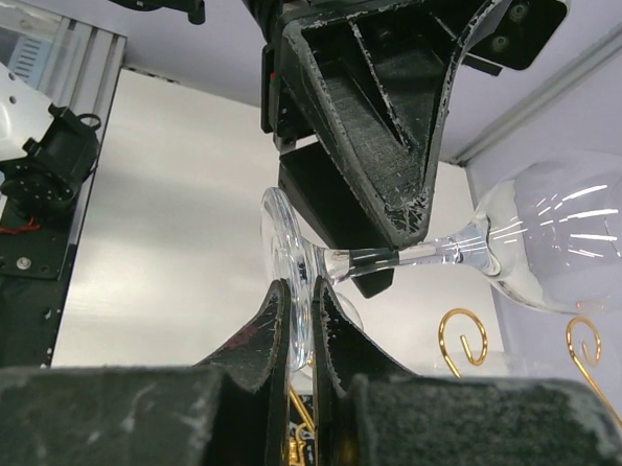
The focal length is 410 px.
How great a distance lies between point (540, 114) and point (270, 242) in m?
0.808

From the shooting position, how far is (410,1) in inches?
5.74

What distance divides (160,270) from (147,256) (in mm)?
24

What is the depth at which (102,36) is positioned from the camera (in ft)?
2.083

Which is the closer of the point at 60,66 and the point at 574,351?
the point at 60,66

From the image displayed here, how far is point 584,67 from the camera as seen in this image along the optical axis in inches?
27.42

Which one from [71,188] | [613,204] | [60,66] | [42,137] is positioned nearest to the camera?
[613,204]

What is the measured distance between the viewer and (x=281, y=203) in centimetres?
15.9

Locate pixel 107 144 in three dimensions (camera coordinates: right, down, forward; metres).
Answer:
(-0.284, -0.123, 0.570)

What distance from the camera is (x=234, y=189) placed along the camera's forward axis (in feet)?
2.067

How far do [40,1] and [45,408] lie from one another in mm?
762

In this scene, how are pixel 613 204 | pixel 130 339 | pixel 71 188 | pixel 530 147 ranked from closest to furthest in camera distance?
pixel 613 204, pixel 71 188, pixel 130 339, pixel 530 147

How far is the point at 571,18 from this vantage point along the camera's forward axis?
63.6 centimetres

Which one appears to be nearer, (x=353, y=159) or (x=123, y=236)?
(x=353, y=159)

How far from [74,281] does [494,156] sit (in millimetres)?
811

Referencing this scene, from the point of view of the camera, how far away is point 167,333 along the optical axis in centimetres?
50.4

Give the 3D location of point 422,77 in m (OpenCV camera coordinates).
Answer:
(0.041, -0.057, 0.150)

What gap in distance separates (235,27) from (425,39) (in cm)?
56.7

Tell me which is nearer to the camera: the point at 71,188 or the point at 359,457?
the point at 359,457

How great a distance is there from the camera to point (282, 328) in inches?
3.89

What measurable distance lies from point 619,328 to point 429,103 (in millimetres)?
650

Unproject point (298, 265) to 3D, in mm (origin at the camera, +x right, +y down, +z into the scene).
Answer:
(-4, 12, 147)

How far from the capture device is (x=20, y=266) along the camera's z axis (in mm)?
456
